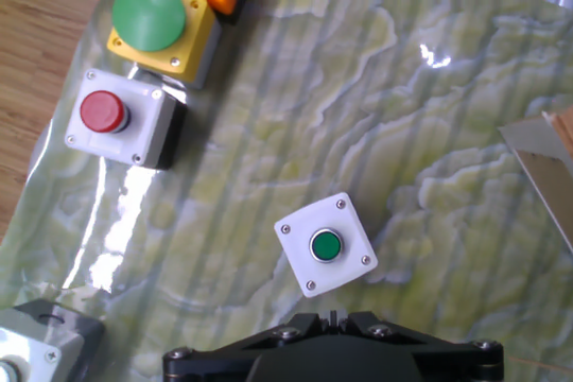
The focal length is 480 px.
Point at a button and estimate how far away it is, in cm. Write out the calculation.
Location: (104, 113)
Edge pixels: (105, 91), (105, 132)
Size in pixels = 132 - 91 = 41 px
Real size ≈ 3.3 cm
Depth = focal length × real size / size in pixels = 480 × 3.3 / 41 = 38.6 cm
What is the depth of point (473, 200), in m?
0.486
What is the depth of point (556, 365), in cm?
48.3
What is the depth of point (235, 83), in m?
0.485
